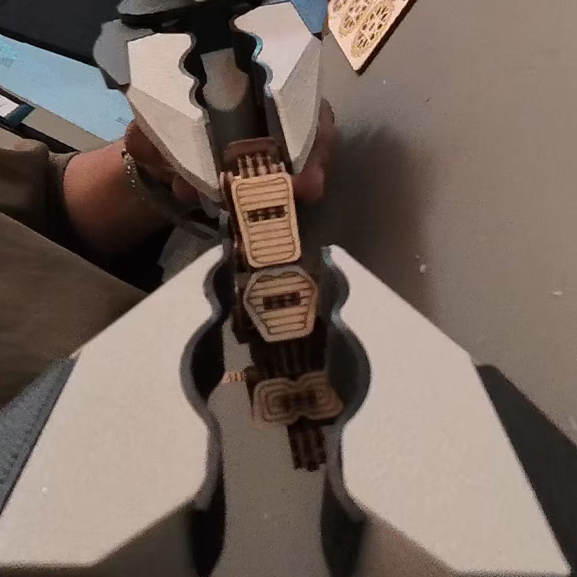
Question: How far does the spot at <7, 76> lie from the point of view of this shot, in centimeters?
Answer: Maybe 405.5 cm.

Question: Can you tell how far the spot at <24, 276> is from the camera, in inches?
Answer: Close to 12.6 in.

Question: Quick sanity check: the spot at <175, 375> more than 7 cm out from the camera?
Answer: Yes

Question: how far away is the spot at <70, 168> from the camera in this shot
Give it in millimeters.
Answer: It's about 416 mm away.

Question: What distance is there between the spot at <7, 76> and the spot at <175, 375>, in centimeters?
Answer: Straight line: 471.5 cm.

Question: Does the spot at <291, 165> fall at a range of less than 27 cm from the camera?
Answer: Yes

